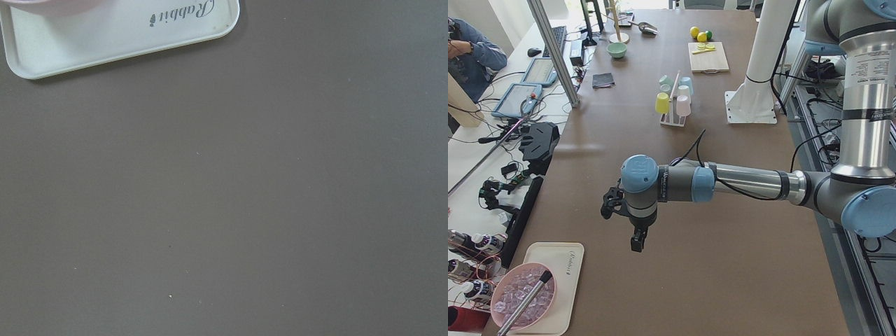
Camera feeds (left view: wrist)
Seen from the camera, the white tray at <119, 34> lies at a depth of 0.419 m.
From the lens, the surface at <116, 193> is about 0.415 m away.
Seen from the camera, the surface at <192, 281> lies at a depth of 0.405 m.
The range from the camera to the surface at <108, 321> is 0.408 m.
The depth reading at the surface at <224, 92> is 0.413 m.
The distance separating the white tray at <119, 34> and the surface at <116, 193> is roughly 0.204 m.
